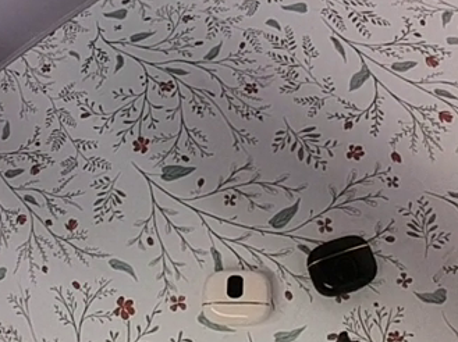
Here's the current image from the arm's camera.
Can you estimate how wide the small white case actually is?

51 millimetres

